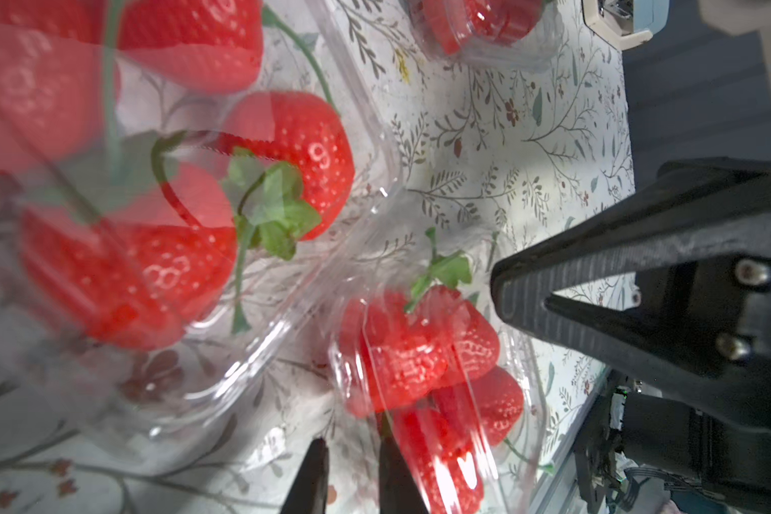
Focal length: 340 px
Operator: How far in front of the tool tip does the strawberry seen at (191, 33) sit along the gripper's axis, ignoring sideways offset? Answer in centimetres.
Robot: 2.4
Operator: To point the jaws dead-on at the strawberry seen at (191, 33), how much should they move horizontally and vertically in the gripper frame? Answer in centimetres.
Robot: 3.5 to the left / 9.6 up
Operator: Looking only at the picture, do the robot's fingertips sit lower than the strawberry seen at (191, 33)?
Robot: yes
